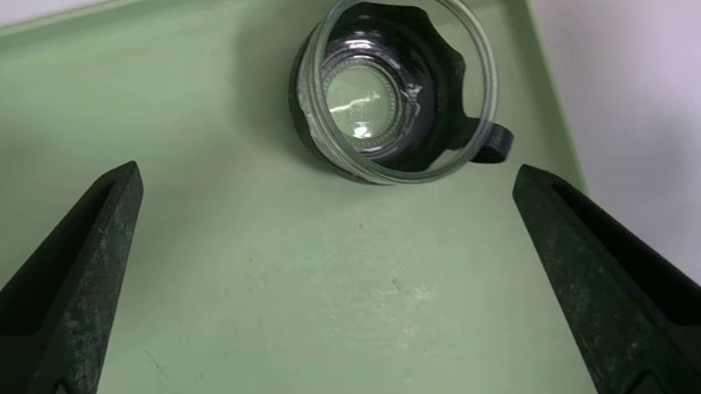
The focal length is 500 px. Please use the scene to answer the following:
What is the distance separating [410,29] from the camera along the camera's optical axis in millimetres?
211

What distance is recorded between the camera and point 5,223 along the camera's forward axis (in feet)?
0.590

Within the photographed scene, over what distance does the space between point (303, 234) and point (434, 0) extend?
110 millimetres

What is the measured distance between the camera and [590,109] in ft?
0.946

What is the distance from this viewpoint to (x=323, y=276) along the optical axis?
226 mm

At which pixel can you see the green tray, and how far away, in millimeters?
[184, 318], 203 millimeters

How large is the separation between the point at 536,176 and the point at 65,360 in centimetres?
10.2

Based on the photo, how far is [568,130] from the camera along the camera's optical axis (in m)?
0.273

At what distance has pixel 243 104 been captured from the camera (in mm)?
216

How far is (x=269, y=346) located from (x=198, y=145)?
3.64 inches

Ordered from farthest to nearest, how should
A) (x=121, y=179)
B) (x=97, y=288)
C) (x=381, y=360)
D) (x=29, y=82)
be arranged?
(x=381, y=360)
(x=29, y=82)
(x=121, y=179)
(x=97, y=288)

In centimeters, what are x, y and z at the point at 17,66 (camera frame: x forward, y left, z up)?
(18.3, 13.1, 5.2)

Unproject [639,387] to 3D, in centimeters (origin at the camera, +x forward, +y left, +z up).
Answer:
(8.5, -4.5, -3.0)

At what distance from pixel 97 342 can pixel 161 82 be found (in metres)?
0.142

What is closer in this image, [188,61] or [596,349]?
[596,349]

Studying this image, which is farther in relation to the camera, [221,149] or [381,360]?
[381,360]

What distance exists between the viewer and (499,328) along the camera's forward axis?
25.9cm

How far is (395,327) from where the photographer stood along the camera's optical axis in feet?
0.782

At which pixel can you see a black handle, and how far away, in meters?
(496, 144), 0.215 meters
